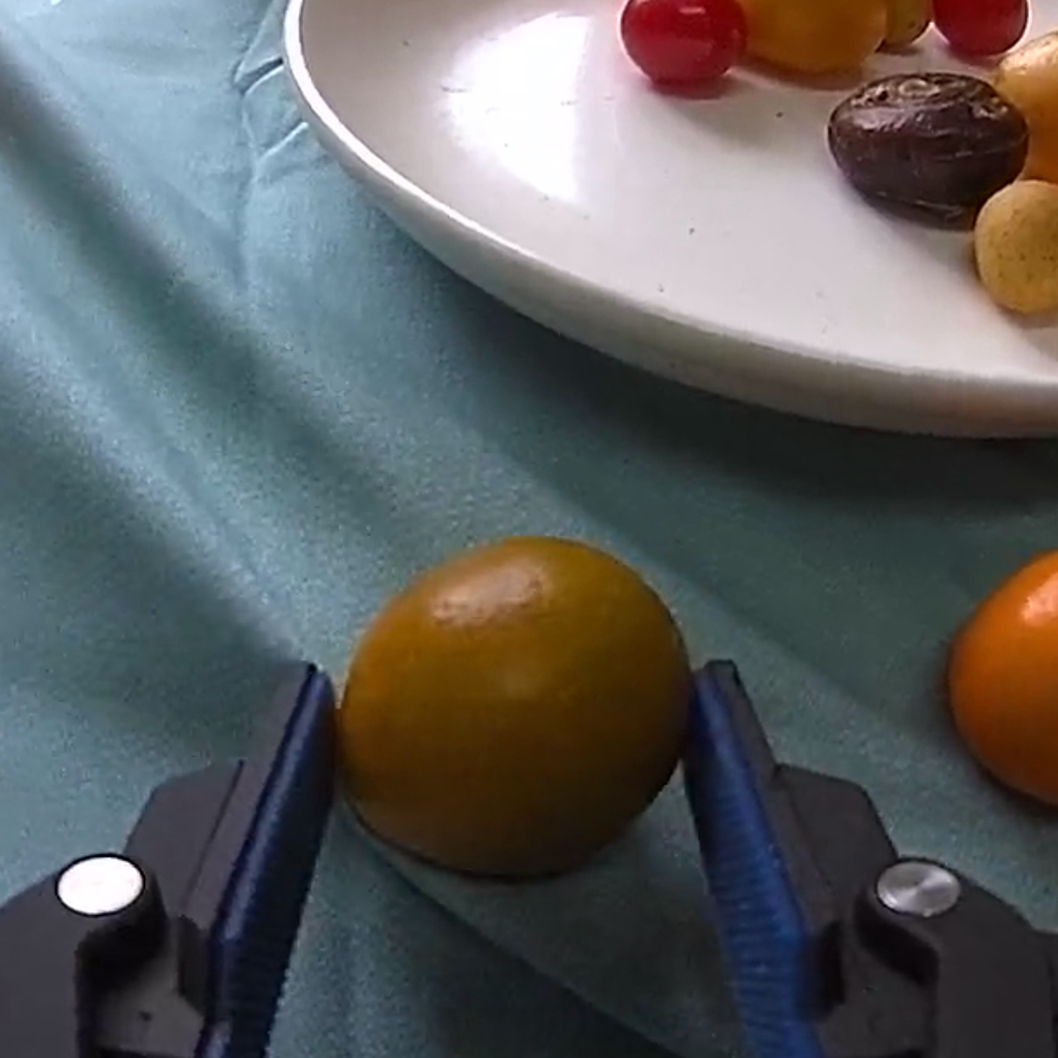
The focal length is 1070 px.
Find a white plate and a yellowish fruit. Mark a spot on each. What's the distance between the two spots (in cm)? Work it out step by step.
White plate: pixel (701, 242), depth ≈ 20.9 cm
Yellowish fruit: pixel (519, 688), depth ≈ 10.6 cm
Offset in the image plane ≈ 7.3 cm
Depth offset = 20.9 − 10.6 = 10.3 cm
Total distance = √(offset in the image plane² + depth offset²) = √(7.3² + 10.3²) = 12.6 cm
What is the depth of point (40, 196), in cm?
21.6
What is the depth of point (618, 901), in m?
0.12
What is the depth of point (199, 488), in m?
0.17
